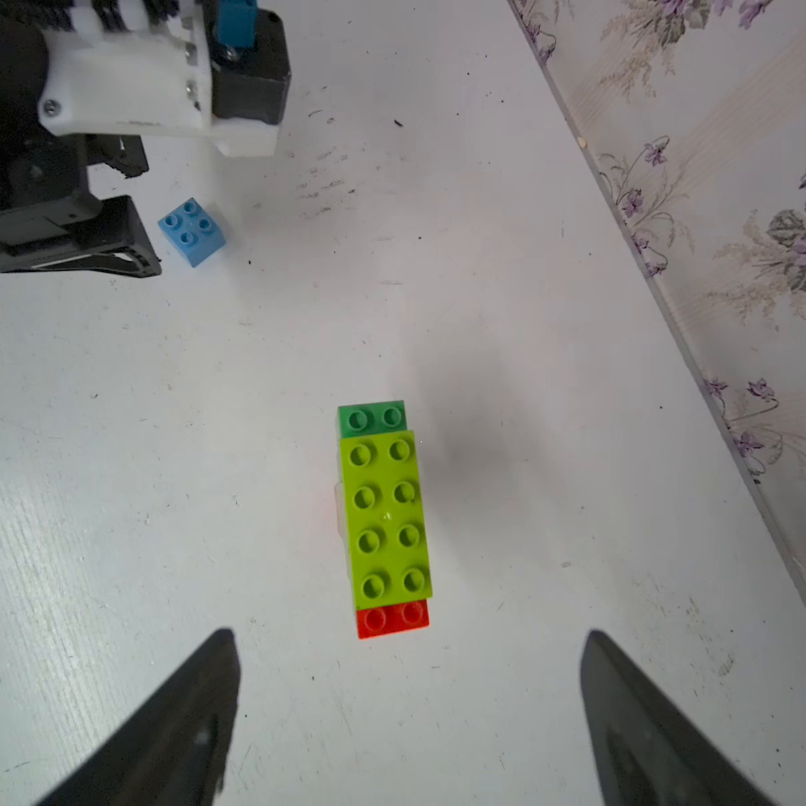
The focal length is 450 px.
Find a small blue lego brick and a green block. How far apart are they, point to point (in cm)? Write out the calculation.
Small blue lego brick: pixel (191, 230), depth ≈ 33.0 cm
Green block: pixel (388, 552), depth ≈ 18.2 cm
Gap in the image plane ≈ 22.8 cm
Depth gap = 33.0 − 18.2 = 14.8 cm
Distance = √(gap in the image plane² + depth gap²) = √(22.8² + 14.8²) = 27.2 cm
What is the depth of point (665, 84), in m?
0.381
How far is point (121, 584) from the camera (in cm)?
29.8
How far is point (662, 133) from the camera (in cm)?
39.6
